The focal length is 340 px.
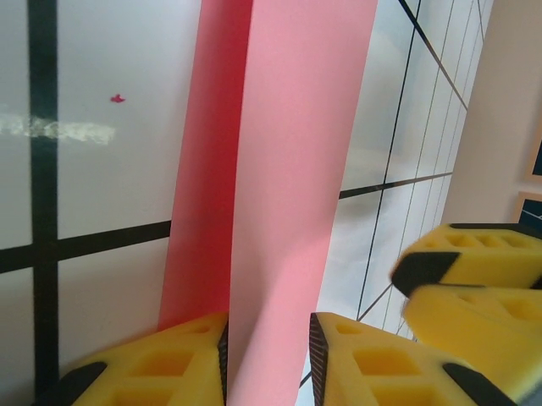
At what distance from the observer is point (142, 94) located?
6.5cm

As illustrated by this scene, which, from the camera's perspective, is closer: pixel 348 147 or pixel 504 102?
pixel 348 147

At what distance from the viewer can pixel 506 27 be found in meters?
0.538

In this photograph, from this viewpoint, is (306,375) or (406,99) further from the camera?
(406,99)

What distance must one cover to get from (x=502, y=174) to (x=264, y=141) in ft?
2.005

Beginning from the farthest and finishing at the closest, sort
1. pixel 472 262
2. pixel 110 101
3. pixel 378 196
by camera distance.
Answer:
1. pixel 378 196
2. pixel 472 262
3. pixel 110 101

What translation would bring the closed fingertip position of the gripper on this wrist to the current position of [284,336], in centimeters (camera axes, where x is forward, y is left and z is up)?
(4.5, -0.5, -2.0)

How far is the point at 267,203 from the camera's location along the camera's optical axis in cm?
10.6

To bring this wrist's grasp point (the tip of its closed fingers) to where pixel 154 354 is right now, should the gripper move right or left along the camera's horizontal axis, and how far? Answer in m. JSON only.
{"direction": "left", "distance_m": 0.026}

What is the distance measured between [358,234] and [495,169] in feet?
1.646

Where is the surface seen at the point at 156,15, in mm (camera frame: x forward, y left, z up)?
(63, 22, 36)

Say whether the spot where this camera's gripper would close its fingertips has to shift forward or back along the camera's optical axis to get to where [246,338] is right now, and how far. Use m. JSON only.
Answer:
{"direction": "forward", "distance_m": 0.019}

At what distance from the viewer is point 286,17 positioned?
94 mm

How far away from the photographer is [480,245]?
0.135 m

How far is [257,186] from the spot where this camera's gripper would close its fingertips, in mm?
40

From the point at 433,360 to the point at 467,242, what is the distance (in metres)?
0.092

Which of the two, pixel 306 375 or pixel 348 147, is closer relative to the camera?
pixel 348 147

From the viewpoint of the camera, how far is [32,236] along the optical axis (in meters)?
0.054

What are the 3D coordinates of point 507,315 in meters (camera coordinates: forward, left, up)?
(0.098, -0.070, -0.032)

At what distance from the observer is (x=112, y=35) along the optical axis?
0.189ft

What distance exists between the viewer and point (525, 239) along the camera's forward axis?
5.46 inches

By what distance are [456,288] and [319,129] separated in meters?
0.072

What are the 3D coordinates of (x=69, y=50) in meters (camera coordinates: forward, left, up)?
(0.053, 0.032, 0.025)

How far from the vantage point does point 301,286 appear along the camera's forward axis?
0.143 meters

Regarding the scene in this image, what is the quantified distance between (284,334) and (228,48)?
109 mm

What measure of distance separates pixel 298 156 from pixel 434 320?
0.230ft

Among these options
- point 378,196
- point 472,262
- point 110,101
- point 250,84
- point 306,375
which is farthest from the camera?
point 378,196
